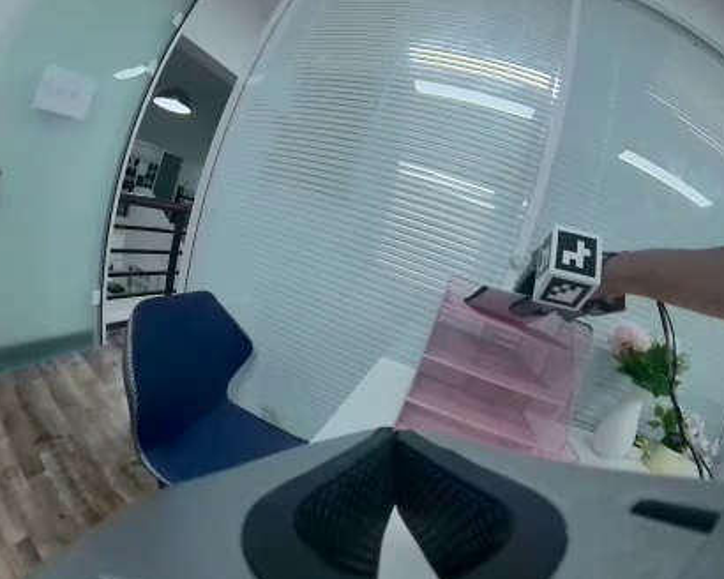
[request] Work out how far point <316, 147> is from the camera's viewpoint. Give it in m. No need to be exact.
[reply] 0.82 metres from the camera.
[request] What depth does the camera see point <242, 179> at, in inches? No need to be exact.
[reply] Point <242, 179> sits about 36 inches away.
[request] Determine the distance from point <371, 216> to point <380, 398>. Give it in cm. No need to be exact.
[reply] That's roughly 50 centimetres.
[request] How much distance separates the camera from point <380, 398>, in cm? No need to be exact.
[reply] It's roughly 53 centimetres from the lens.
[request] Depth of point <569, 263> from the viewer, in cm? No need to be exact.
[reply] Approximately 25 centimetres.
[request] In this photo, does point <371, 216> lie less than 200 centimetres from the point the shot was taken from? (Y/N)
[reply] Y
